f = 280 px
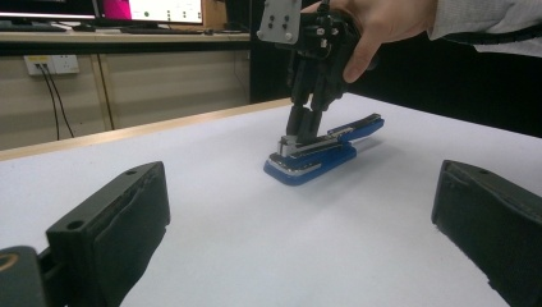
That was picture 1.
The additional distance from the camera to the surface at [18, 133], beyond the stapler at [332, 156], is seventy-four centimetres.
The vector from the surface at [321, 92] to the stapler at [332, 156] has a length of nine centimetres.
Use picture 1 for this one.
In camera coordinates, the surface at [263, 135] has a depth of forty-four centimetres.
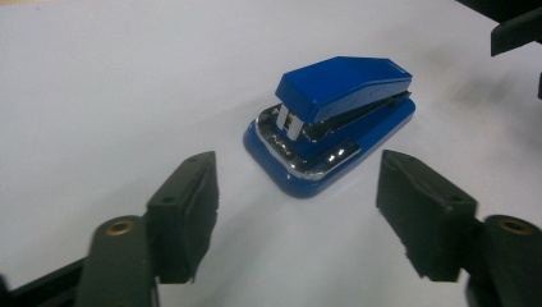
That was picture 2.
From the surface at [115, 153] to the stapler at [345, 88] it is twelve centimetres.
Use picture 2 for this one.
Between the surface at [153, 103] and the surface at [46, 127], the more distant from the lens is the surface at [153, 103].
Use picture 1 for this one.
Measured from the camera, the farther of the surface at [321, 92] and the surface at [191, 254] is the surface at [321, 92].
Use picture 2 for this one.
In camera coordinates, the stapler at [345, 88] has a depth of thirteen centimetres.
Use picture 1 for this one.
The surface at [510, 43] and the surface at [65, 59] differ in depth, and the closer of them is the surface at [510, 43].
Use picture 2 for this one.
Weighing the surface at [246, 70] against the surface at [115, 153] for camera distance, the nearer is the surface at [115, 153].
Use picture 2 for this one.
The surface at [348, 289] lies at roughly thirteen centimetres from the camera.
